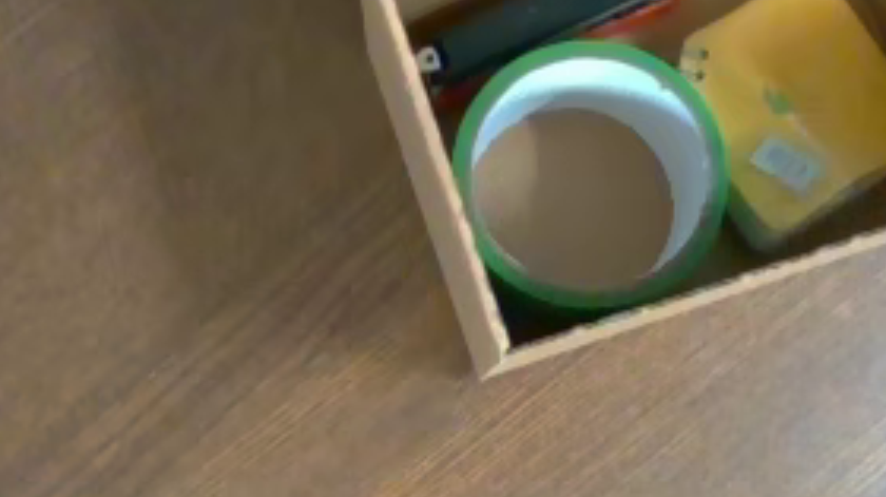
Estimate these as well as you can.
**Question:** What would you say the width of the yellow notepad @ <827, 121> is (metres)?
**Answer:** 0.065

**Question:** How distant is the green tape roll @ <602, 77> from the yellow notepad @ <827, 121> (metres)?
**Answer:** 0.083

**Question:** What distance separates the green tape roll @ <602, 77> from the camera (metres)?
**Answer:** 0.352

